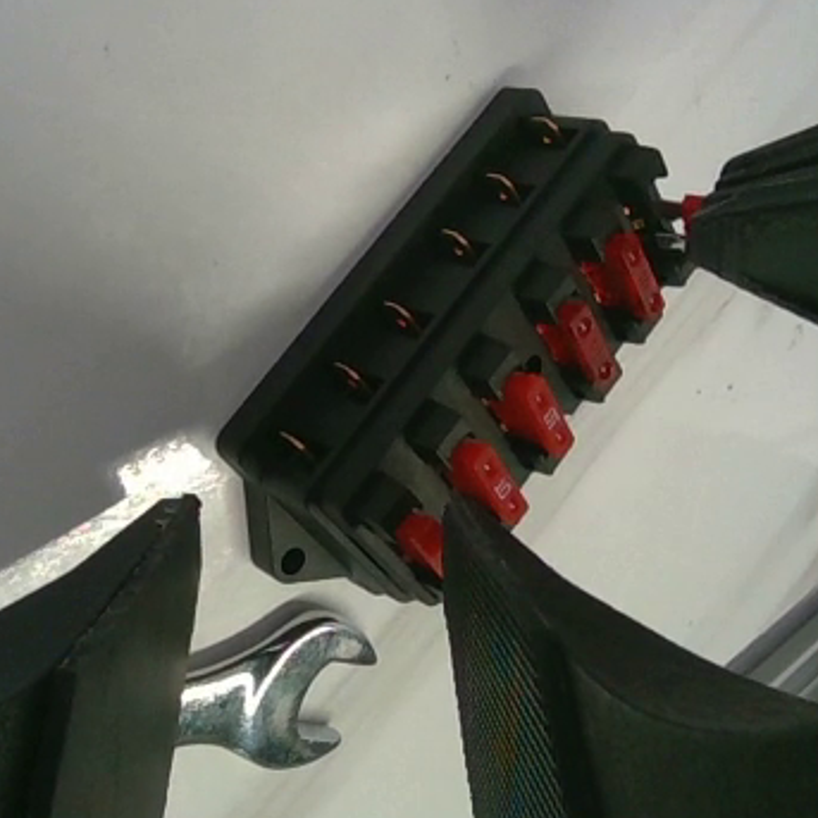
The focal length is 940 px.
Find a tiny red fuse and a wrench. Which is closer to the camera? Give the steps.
Tiny red fuse: pixel (418, 535), depth ~ 14.9 cm
Wrench: pixel (242, 702), depth ~ 18.0 cm
Compare the depths: 14.9 < 18.0
Closer to the camera: tiny red fuse
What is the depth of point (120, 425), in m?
0.153
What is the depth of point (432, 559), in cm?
15.1
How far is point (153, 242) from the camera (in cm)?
14.8
